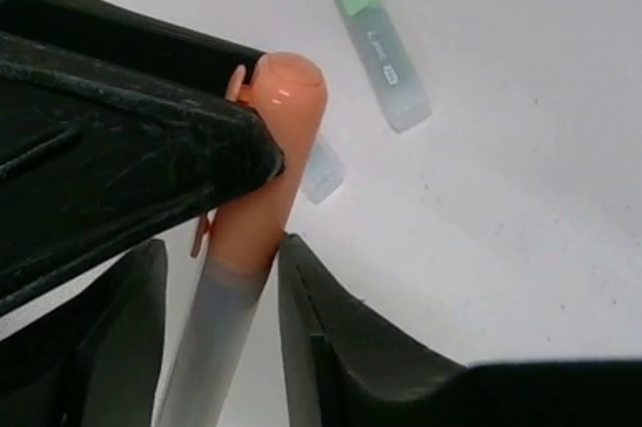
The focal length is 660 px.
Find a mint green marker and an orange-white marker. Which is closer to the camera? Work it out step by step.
Mint green marker: pixel (391, 72), depth ~ 37.1 cm
Orange-white marker: pixel (286, 92), depth ~ 12.2 cm
Compare the depths: 12.2 < 37.1
Closer: orange-white marker
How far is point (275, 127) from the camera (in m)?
0.123
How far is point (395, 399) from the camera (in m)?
0.042
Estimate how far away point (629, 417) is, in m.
0.032
